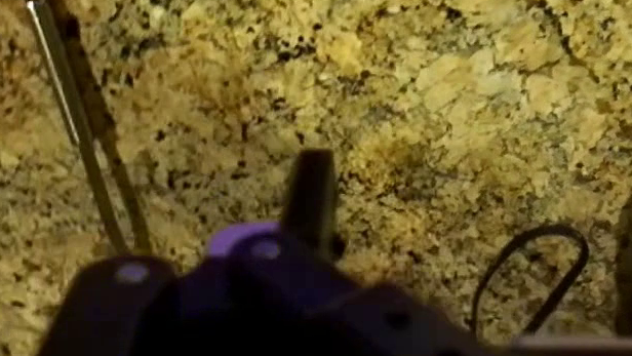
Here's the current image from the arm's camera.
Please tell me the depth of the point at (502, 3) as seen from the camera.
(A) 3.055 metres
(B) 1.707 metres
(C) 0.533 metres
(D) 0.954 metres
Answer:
C
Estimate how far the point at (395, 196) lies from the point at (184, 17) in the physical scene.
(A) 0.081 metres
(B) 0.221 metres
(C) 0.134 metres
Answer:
B
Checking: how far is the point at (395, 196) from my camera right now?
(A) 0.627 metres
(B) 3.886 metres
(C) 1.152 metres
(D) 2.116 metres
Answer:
A
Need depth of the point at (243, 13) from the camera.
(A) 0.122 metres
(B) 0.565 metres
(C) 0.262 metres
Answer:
B
